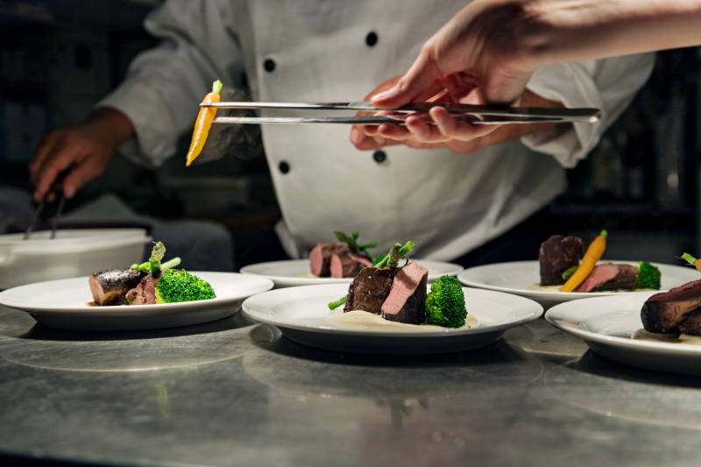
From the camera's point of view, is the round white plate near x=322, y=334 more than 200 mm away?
Yep
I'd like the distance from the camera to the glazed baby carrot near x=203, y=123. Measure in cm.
Roughly 65.8 cm
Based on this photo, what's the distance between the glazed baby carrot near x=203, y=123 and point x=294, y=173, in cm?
Roughly 50.9 cm
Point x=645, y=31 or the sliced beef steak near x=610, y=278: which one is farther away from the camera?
The sliced beef steak near x=610, y=278
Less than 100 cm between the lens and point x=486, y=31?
Yep
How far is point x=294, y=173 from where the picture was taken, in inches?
Roughly 45.9 in
